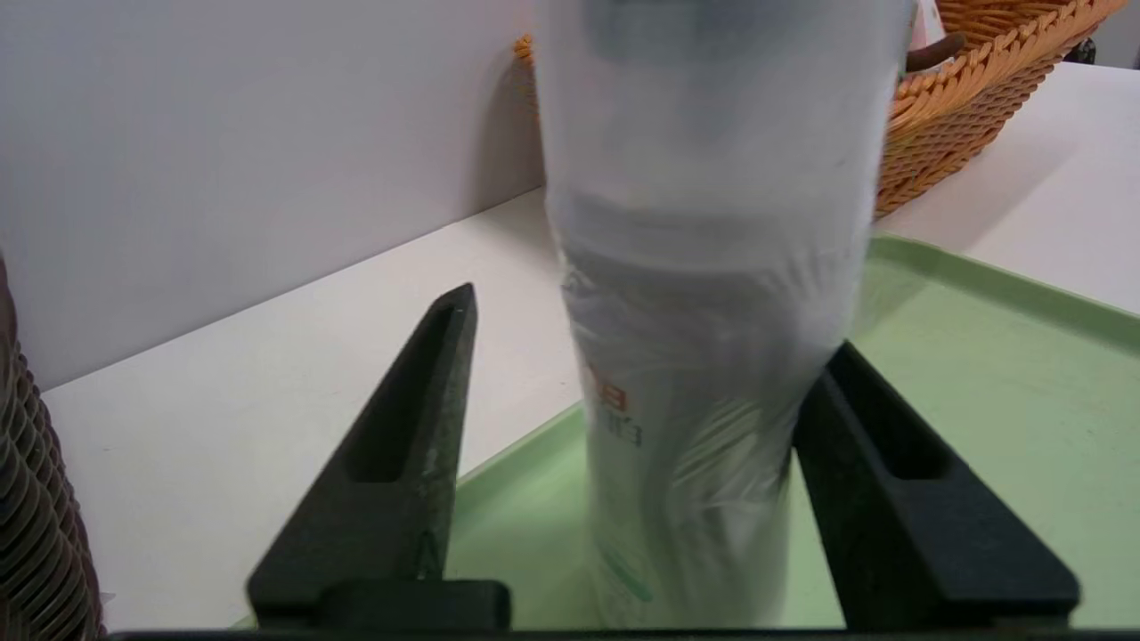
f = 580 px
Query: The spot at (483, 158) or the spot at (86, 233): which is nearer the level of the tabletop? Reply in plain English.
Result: The one that's lower is the spot at (483, 158).
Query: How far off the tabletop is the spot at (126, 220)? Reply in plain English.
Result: The spot at (126, 220) is 5.6 cm above the tabletop.
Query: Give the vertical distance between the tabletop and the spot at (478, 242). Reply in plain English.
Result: The spot at (478, 242) is 0.0 cm above the tabletop.
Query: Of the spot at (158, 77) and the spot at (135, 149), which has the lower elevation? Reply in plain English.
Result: Of the spot at (158, 77) and the spot at (135, 149), the spot at (135, 149) is lower.
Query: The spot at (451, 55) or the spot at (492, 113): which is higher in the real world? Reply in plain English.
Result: The one that's higher is the spot at (451, 55).
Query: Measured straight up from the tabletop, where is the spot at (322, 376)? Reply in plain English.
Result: Measured up from the tabletop, the spot at (322, 376) is at 0.0 cm.
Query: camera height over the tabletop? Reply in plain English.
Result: The lens's height over the tabletop is 14.8 cm.
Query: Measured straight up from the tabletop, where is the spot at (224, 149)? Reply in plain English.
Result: Measured up from the tabletop, the spot at (224, 149) is at 7.2 cm.
